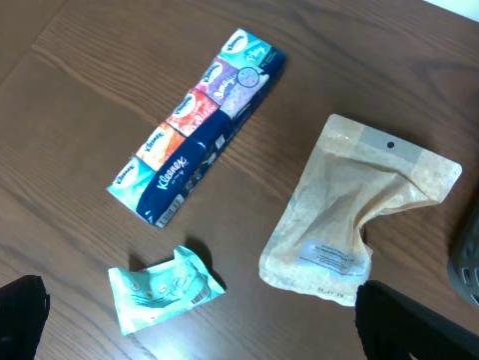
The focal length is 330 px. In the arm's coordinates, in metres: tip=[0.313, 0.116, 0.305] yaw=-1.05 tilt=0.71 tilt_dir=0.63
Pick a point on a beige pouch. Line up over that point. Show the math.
Beige pouch: pixel (372, 175)
Spot straight below the gripper: (220, 270)
Error right in the picture ~ 0.176 m
Error up in the picture ~ 0.109 m
Picture right, in the arm's axes = (cos(yaw), sin(yaw)) = (cos(-1.05), sin(-1.05)) = (0.498, -0.867)
Picture up, in the arm's axes = (-sin(yaw), cos(yaw)) = (0.867, 0.498)
Move = error right * picture right + error up * picture up = 0.176 * (0.498, -0.867) + 0.109 * (0.867, 0.498) = (0.182, -0.098) m
Target = tip + move = (0.313, 0.116) + (0.182, -0.098) = (0.495, 0.018) m
Distance to move = sqrt(0.182**2 + (-0.098)**2) = 0.207 m
Lined up already (within 0.02 m)? 0.207 >= 0.02, so no
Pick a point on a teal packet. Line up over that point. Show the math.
Teal packet: pixel (157, 291)
Spot straight below the gripper: (220, 270)
Error right in the picture ~ -0.074 m
Error up in the picture ~ -0.024 m
Picture right, in the arm's axes = (cos(yaw), sin(yaw)) = (cos(-1.05), sin(-1.05)) = (0.498, -0.867)
Picture up, in the arm's axes = (-sin(yaw), cos(yaw)) = (0.867, 0.498)
Move = error right * picture right + error up * picture up = -0.074 * (0.498, -0.867) + (-0.024) * (0.867, 0.498) = (-0.058, 0.052) m
Target = tip + move = (0.313, 0.116) + (-0.058, 0.052) = (0.255, 0.168) m
Distance to move = sqrt((-0.058)**2 + 0.052**2) = 0.078 m
Lined up already (within 0.02 m)? 0.078 >= 0.02, so no
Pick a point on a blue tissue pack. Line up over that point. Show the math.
Blue tissue pack: pixel (209, 118)
Spot straight below the gripper: (220, 270)
Error right in the picture ~ -0.011 m
Error up in the picture ~ 0.175 m
Picture right, in the arm's axes = (cos(yaw), sin(yaw)) = (cos(-1.05), sin(-1.05)) = (0.498, -0.867)
Picture up, in the arm's axes = (-sin(yaw), cos(yaw)) = (0.867, 0.498)
Move = error right * picture right + error up * picture up = -0.011 * (0.498, -0.867) + 0.175 * (0.867, 0.498) = (0.146, 0.097) m
Target = tip + move = (0.313, 0.116) + (0.146, 0.097) = (0.459, 0.213) m
Distance to move = sqrt(0.146**2 + 0.097**2) = 0.175 m
Lined up already (within 0.02 m)? 0.175 >= 0.02, so no
